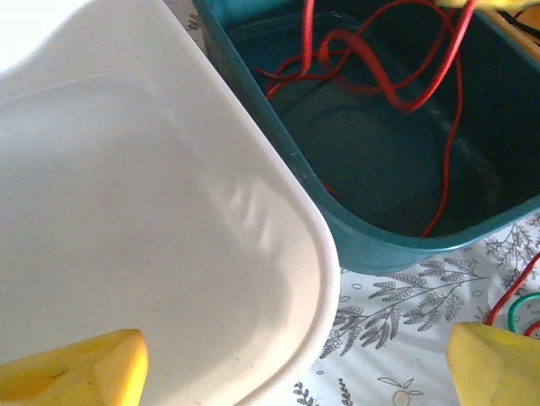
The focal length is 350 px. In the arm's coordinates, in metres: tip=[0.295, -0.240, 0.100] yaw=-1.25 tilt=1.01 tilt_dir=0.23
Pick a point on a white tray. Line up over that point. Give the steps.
White tray: at (135, 225)
Going straight down, the gripper lands at: (288, 357)
Error right in the picture ≈ -0.078 m
Error up in the picture ≈ 0.077 m
Picture right, in the arm's axes = (cos(yaw), sin(yaw)) = (cos(-1.25), sin(-1.25)) = (0.315, -0.949)
Picture up, in the arm's axes = (-sin(yaw), cos(yaw)) = (0.949, 0.315)
Move = error right × picture right + error up × picture up = -0.078 × (0.315, -0.949) + 0.077 × (0.949, 0.315) = (0.049, 0.098) m
Target = tip + move = (0.295, -0.240) + (0.049, 0.098) = (0.344, -0.142) m
Length of the move = √(0.049² + 0.098²) = 0.110 m
Lined up before moving (within 0.02 m)? 0.110 ≥ 0.02, so no
